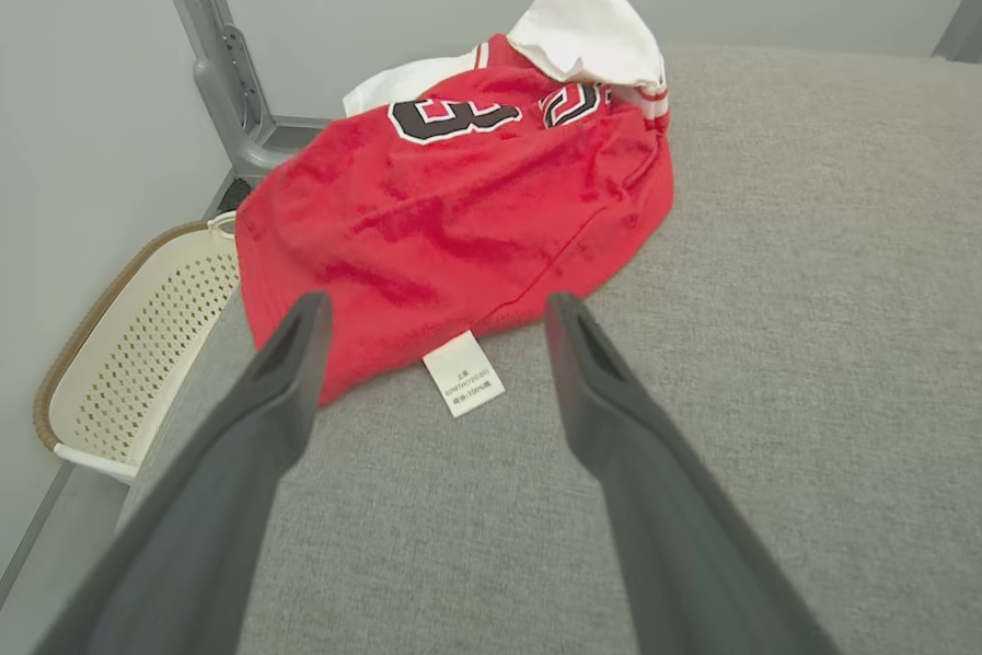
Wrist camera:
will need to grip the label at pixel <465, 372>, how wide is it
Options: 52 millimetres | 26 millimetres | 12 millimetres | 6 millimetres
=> 26 millimetres
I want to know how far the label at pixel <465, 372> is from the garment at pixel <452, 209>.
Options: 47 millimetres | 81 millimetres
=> 81 millimetres
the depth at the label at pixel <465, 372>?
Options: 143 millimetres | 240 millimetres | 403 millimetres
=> 240 millimetres
